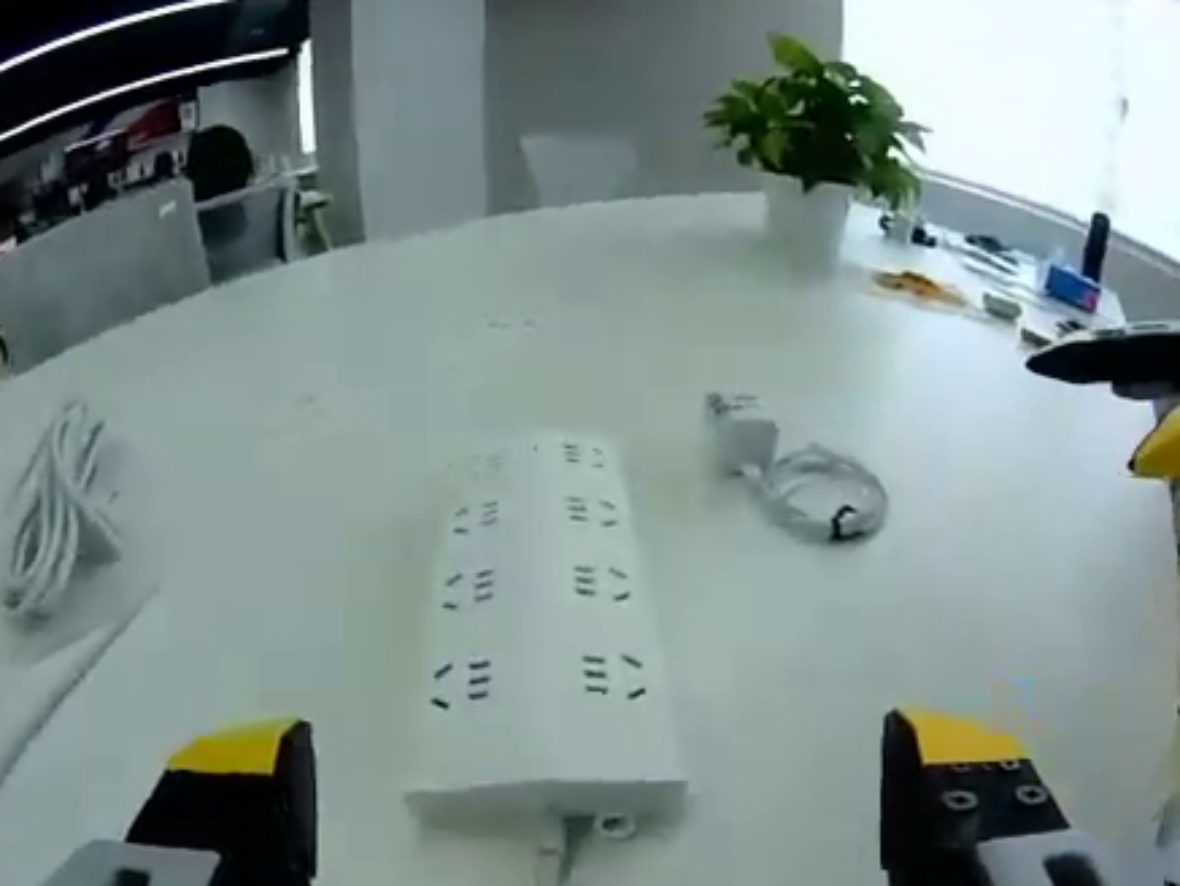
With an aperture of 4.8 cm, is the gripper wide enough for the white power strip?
no
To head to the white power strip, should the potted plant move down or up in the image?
down
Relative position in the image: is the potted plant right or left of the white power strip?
right
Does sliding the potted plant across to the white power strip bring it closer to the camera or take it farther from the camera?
closer
